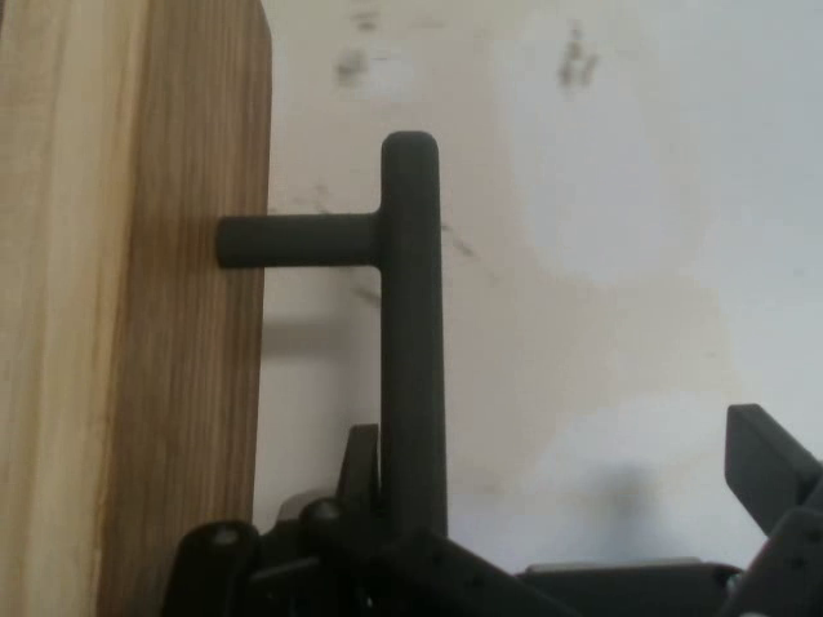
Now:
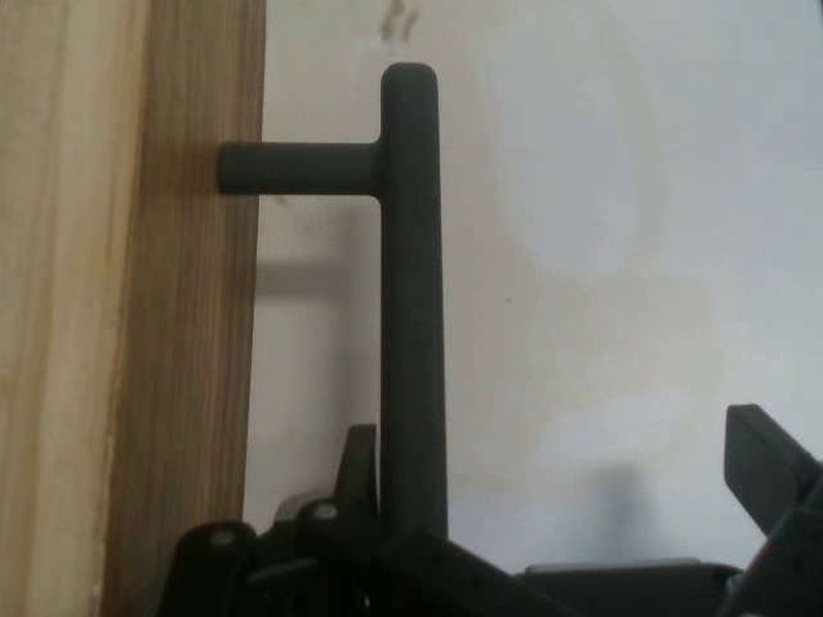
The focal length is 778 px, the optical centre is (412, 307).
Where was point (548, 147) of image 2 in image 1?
[739, 189]
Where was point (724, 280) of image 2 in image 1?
out of view
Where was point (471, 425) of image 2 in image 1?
[681, 481]
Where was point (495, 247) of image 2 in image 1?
[692, 293]
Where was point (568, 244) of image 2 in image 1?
[767, 290]
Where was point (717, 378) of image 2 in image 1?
out of view
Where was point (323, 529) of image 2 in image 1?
on the gripper
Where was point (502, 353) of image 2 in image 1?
[707, 405]
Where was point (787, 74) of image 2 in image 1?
out of view
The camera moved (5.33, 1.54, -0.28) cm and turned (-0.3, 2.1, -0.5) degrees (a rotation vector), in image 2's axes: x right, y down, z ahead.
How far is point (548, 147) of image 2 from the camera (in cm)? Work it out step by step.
Same point in image 1: (739, 189)
Lens distortion: small
Without the rotation = (739, 189) rotated by (0.3, -2.1, 0.5) degrees = (707, 189)
Parallax in x = 707 - 548 = 159 px
Pixels from centre = 707 - 412 = 295 px
Depth = (focal length * move right - pixels from centre * move ahead) / parallax = (778 * 5.33 - 295 * (-0.28)) / 159 = (4146.74 - (-82.6)) / 159 = 4229.34 / 159 = 26.6 cm
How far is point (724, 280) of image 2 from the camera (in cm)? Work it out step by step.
Same point in image 1: out of view, so can't triangulate
Estimated depth ≈ 25.9 cm
